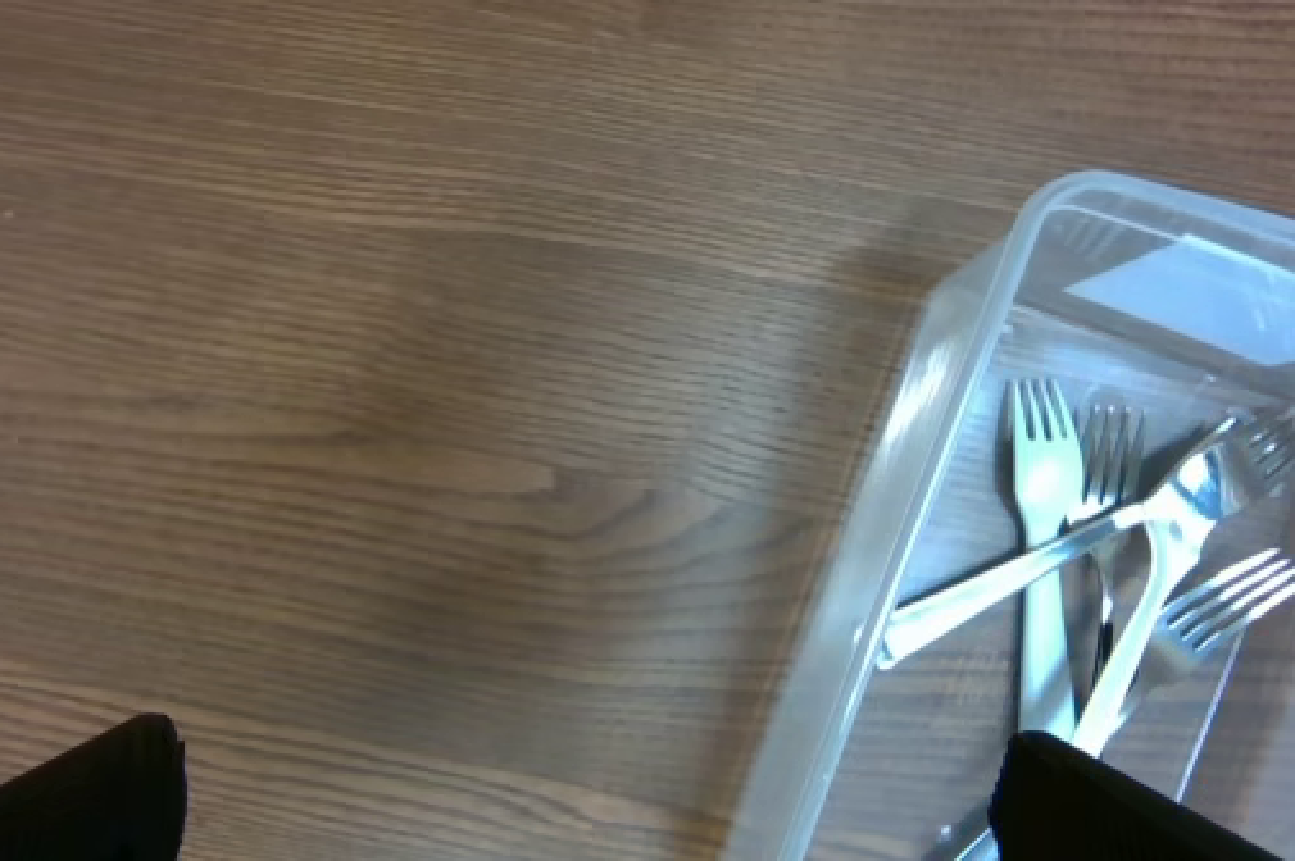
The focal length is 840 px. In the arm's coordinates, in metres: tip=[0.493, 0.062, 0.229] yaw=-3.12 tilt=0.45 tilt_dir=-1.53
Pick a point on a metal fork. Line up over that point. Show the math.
Metal fork: pixel (1255, 585)
Going straight down, the gripper lands at: (597, 547)
Offset right in the image: about 0.260 m
Offset up in the image: about -0.011 m
Image right, in the arm's axes = (cos(yaw), sin(yaw)) = (cos(-3.12), sin(-3.12)) = (-1.000, -0.022)
Image up, in the arm's axes = (-sin(yaw), cos(yaw)) = (0.022, -1.000)
Move = offset right * image right + offset up * image up = 0.260 * (-1.000, -0.022) + (-0.011) * (0.022, -1.000) = (-0.260, 0.005) m
Goal = tip + move = (0.493, 0.062) + (-0.260, 0.005) = (0.233, 0.067) m
Distance to move = sqrt((-0.260)^2 + 0.005^2) = 0.260 m
Lined up to begin with (within 0.02 m)? 0.260 >= 0.02, so no
